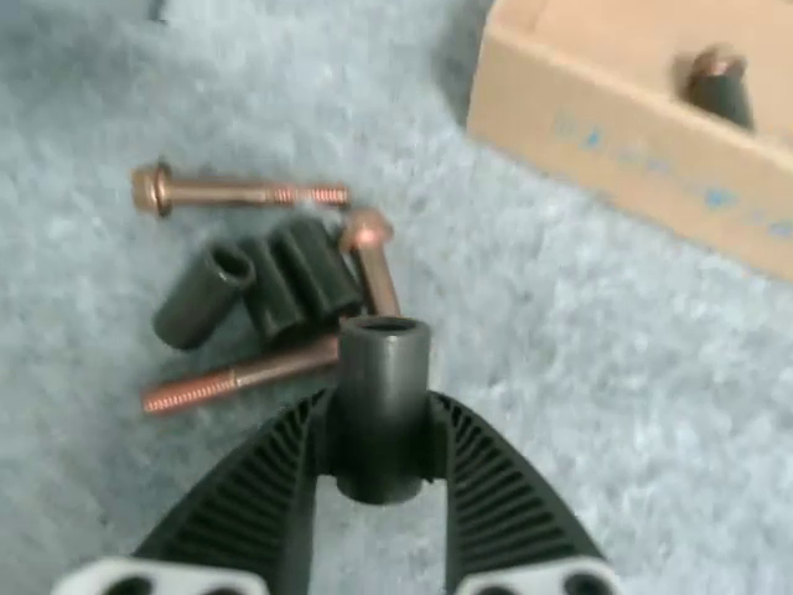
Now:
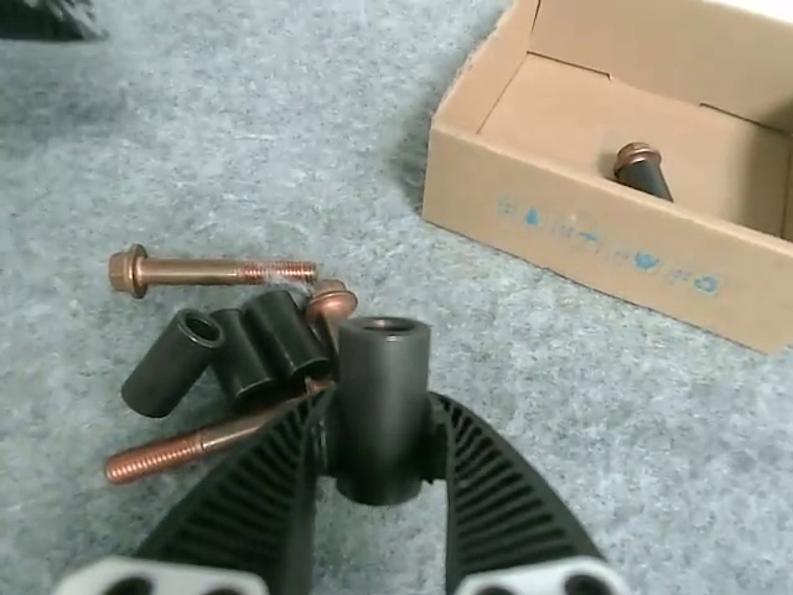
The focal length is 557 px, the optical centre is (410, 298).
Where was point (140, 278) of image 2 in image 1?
[164, 199]
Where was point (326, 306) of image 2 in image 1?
[360, 238]
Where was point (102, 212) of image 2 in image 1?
[115, 114]
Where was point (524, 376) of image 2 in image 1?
[567, 318]
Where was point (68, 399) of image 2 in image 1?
[100, 325]
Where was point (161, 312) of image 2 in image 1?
[187, 236]
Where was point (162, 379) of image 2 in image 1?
[193, 316]
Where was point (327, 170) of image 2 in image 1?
[359, 67]
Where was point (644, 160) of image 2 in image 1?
[726, 75]
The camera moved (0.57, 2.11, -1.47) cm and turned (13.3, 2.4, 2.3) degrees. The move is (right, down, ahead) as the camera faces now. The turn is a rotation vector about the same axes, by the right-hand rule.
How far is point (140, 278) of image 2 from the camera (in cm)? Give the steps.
In image 1: (164, 199)
Lens distortion: small
With the camera's turn undone = (164, 199) rotated by (-13.3, -2.4, -2.3) degrees = (137, 339)
Shift in y = 339 − 278 = 61 px
Pixels from centre = 339 − 298 = 41 px
Depth = (focal length × move down − pixels from centre × move ahead) / shift = (557 × 2.11 − 41 × (-1.47)) / 61 = (1175.27 − (-60.27)) / 61 = 1235.54 / 61 = 20.3 cm
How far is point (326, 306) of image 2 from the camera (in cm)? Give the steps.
In image 1: (360, 238)
Lens distortion: small
With the camera's turn undone = (360, 238) rotated by (-13.3, -2.4, -2.3) degrees = (336, 370)
Shift in y = 370 − 306 = 64 px
Pixels from centre = 370 − 298 = 72 px
Depth = (focal length × move down − pixels from centre × move ahead) / shift = (557 × 2.11 − 72 × (-1.47)) / 64 = (1175.27 − (-105.84)) / 64 = 1281.11 / 64 = 20.0 cm
